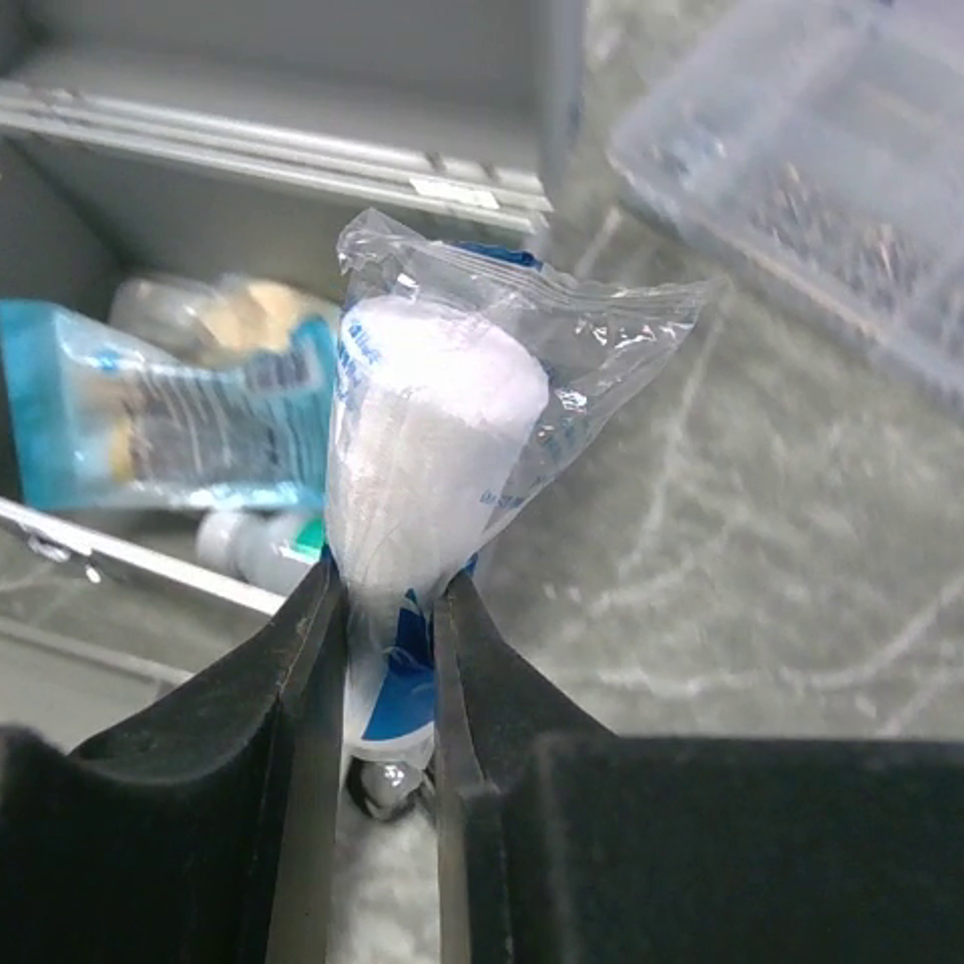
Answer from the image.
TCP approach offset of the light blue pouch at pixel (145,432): 6.8in
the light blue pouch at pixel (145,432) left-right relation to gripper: left
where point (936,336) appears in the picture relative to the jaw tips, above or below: above
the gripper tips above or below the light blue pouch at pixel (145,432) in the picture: below
